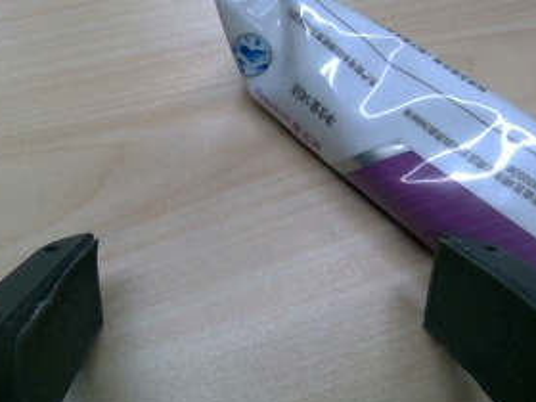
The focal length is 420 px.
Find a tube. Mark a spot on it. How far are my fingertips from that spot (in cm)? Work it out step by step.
Where the fingertips would meet: pixel (259, 257), depth ≈ 11.4 cm
Tube: pixel (469, 173), depth ≈ 9.6 cm
Forward = object depth - fingertip depth = 9.6 - 11.4 = -1.8 cm
Right of the fingertips ≈ 4.8 cm
Down from the fingertips ≈ -2.1 cm
Straight-line distance = √(forward² + right² + down²) = √((-1.8)² + 4.8² + (-2.1)²) = 5.5 cm
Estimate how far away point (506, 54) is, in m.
0.151
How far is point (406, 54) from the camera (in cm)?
10.7
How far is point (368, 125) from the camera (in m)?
0.106
